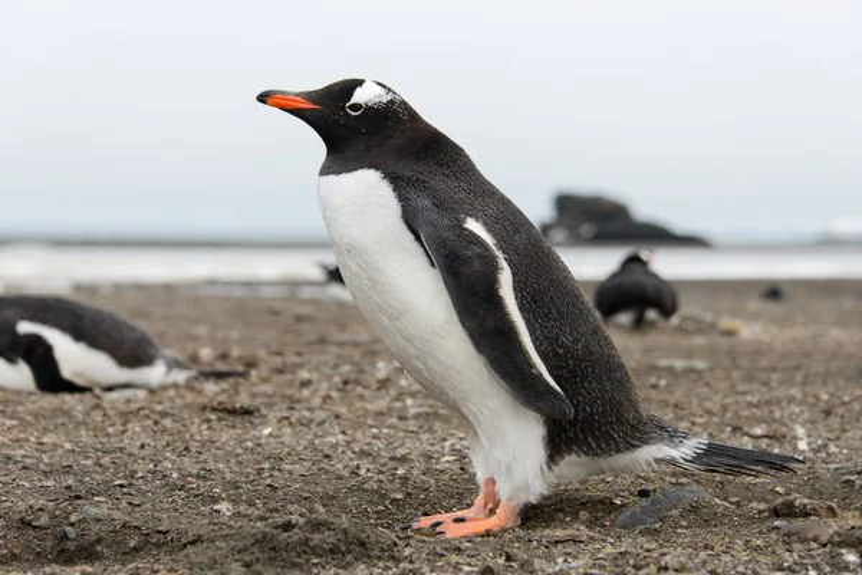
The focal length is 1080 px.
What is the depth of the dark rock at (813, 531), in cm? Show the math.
Edges: (784, 526), (834, 536)
Real size ≈ 15.4 cm
Size in pixels = √((834 − 784)² + (536 − 526)²) = 51 px
Distance = focal length × real size / size in pixels = 1080 × 15.4 / 51 = 326.1 cm
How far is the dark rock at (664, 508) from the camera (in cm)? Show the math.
Edges: (616, 527), (698, 486)
Real size ≈ 32.0 cm
Size in pixels = √((698 − 616)² + (527 − 486)²) = 92 px
Distance = focal length × real size / size in pixels = 1080 × 32.0 / 92 = 375.7 cm
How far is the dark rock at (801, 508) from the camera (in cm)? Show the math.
Edges: (771, 508), (837, 508)
Real size ≈ 22.4 cm
Size in pixels = 837 − 771 = 66 px
Distance = focal length × real size / size in pixels = 1080 × 22.4 / 66 = 366.5 cm
